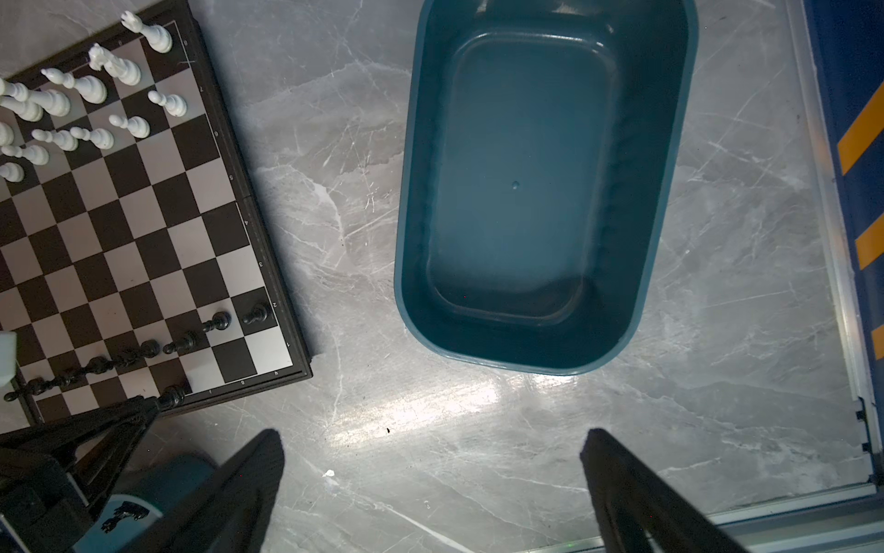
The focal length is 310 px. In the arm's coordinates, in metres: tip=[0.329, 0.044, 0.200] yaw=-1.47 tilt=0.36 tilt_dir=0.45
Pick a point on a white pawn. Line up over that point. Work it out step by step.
White pawn: at (173, 102)
Where the gripper would land: (455, 300)
Error right in the picture ≈ -0.230 m
Error up in the picture ≈ 0.155 m
Picture right, in the arm's axes = (cos(yaw), sin(yaw)) = (cos(-1.47), sin(-1.47)) = (0.101, -0.995)
Picture up, in the arm's axes = (-sin(yaw), cos(yaw)) = (0.995, 0.101)
Move = error right × picture right + error up × picture up = -0.230 × (0.101, -0.995) + 0.155 × (0.995, 0.101) = (0.131, 0.245) m
Goal = tip + move = (0.329, 0.044) + (0.131, 0.245) = (0.460, 0.289) m
Distance to move = √(0.131² + 0.245²) = 0.278 m
Lined up to begin with (within 0.02 m)? 0.278 ≥ 0.02, so no
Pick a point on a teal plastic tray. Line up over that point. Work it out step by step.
Teal plastic tray: at (550, 87)
Where the gripper would land: (455, 300)
Error right in the picture ≈ 0.075 m
Error up in the picture ≈ 0.163 m
Picture right, in the arm's axes = (cos(yaw), sin(yaw)) = (cos(-1.47), sin(-1.47)) = (0.101, -0.995)
Picture up, in the arm's axes = (-sin(yaw), cos(yaw)) = (0.995, 0.101)
Move = error right × picture right + error up × picture up = 0.075 × (0.101, -0.995) + 0.163 × (0.995, 0.101) = (0.170, -0.058) m
Goal = tip + move = (0.329, 0.044) + (0.170, -0.058) = (0.499, -0.014) m
Distance to move = √(0.170² + (-0.058)²) = 0.180 m
Lined up to begin with (within 0.02 m)? 0.180 ≥ 0.02, so no
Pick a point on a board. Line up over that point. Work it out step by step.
Board: at (136, 248)
Where the gripper would land: (455, 300)
Error right in the picture ≈ -0.289 m
Error up in the picture ≈ 0.042 m
Picture right, in the arm's axes = (cos(yaw), sin(yaw)) = (cos(-1.47), sin(-1.47)) = (0.101, -0.995)
Picture up, in the arm's axes = (-sin(yaw), cos(yaw)) = (0.995, 0.101)
Move = error right × picture right + error up × picture up = -0.289 × (0.101, -0.995) + 0.042 × (0.995, 0.101) = (0.013, 0.292) m
Goal = tip + move = (0.329, 0.044) + (0.013, 0.292) = (0.342, 0.336) m
Distance to move = √(0.013² + 0.292²) = 0.292 m
Lined up to begin with (within 0.02 m)? 0.292 ≥ 0.02, so no
